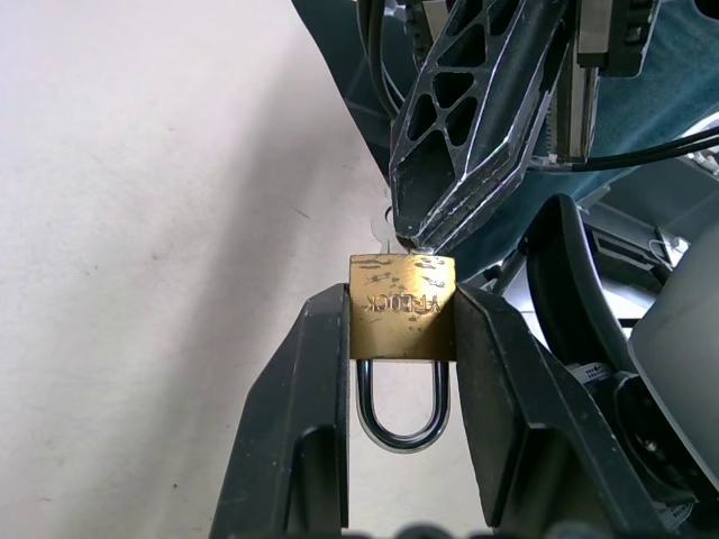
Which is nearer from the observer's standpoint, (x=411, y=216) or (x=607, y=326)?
(x=411, y=216)

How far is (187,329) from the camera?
7.50 inches

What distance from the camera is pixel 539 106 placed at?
0.339ft

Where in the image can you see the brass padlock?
[401, 307]

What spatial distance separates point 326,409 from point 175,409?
134 millimetres

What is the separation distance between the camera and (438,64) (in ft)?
0.32

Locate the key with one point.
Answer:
(384, 235)

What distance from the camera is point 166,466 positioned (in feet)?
0.52

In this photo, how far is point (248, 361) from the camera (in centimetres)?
19.5

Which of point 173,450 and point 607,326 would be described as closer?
point 173,450

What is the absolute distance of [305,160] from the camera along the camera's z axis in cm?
28.4

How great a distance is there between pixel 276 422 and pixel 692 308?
233 millimetres

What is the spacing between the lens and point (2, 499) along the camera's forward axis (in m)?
0.14

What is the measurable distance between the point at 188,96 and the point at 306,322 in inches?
9.72

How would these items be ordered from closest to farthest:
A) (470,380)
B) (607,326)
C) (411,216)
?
(470,380) → (411,216) → (607,326)

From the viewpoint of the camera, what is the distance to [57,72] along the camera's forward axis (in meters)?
0.24

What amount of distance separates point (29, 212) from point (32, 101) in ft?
0.24

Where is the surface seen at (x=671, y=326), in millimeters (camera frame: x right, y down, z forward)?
(159, 27, 224)

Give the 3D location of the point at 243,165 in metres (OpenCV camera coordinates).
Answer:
(-0.068, -0.063, 0.259)
